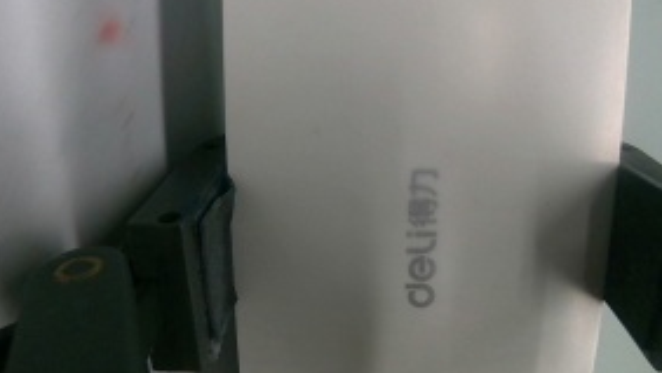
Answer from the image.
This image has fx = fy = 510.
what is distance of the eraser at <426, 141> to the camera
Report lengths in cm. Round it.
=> 8 cm
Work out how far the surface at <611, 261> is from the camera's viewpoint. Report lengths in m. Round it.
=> 0.08 m
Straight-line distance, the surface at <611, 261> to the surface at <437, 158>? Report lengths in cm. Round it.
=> 4 cm
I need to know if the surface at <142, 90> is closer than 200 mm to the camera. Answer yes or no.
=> Yes
